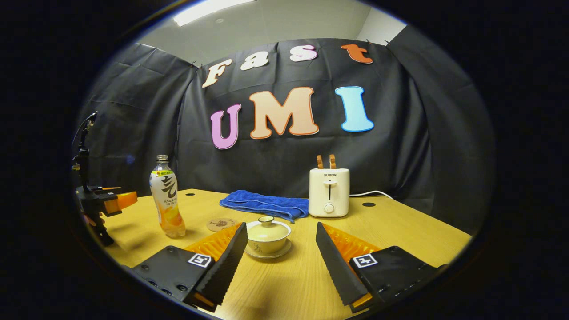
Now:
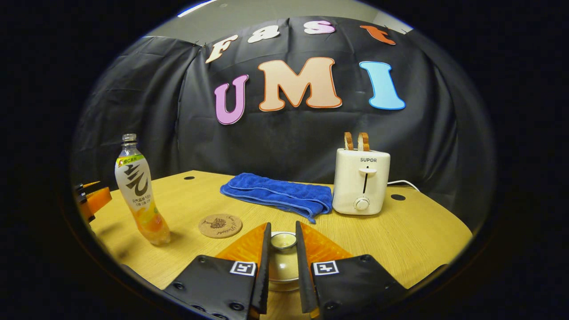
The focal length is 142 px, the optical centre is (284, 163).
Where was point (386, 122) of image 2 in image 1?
[356, 143]
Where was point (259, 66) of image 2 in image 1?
[250, 97]
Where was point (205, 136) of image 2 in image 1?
[202, 158]
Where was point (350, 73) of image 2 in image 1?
[326, 100]
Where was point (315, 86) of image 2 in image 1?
[296, 115]
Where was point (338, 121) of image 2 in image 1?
[315, 145]
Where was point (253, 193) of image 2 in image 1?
[247, 204]
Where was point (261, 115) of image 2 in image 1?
[252, 141]
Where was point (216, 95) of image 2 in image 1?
[212, 121]
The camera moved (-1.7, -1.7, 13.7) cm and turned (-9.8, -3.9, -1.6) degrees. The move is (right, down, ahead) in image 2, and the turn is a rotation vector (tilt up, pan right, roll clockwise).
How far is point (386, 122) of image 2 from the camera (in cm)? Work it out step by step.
Match in image 1: (356, 143)
Lens distortion: too large to triangulate
Estimated depth ≈ 53.2 cm
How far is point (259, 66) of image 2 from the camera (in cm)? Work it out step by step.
Match in image 1: (250, 97)
Lens distortion: too large to triangulate
Estimated depth ≈ 66.9 cm
